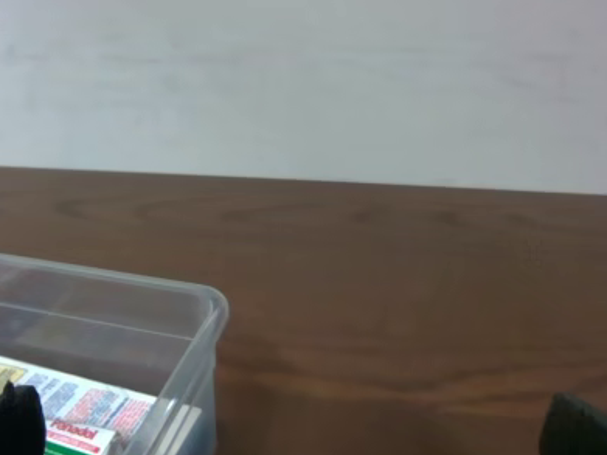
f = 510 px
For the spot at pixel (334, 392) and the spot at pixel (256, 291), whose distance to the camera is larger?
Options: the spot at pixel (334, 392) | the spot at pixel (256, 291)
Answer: the spot at pixel (256, 291)
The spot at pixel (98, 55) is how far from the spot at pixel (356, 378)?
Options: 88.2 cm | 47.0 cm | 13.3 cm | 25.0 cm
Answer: 47.0 cm
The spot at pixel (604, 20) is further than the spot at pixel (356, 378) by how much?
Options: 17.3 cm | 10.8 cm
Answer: 17.3 cm
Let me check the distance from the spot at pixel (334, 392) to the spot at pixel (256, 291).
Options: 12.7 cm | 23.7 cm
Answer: 12.7 cm
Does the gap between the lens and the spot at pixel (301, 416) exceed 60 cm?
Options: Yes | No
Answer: No
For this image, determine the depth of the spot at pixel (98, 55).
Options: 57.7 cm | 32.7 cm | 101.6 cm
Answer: 57.7 cm
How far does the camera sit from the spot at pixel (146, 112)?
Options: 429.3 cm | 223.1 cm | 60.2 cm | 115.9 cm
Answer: 60.2 cm
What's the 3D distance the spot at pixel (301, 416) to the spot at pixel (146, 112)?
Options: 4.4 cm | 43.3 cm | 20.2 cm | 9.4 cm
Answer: 43.3 cm
